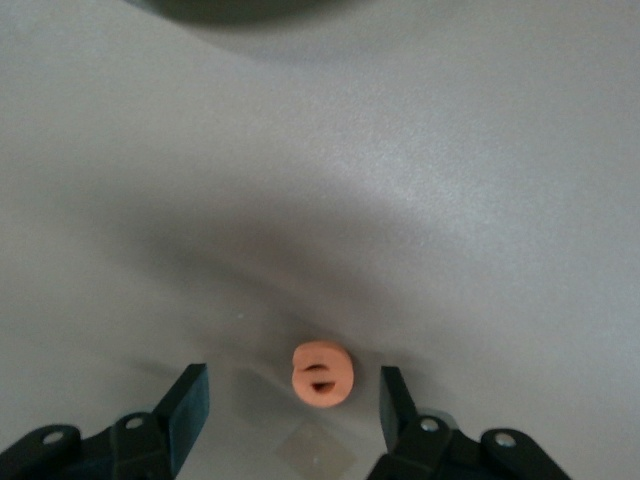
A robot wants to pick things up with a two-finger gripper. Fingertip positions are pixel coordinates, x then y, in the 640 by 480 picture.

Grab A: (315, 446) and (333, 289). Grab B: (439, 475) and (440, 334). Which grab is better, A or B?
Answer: A

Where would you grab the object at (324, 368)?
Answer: [[268, 365], [379, 374]]

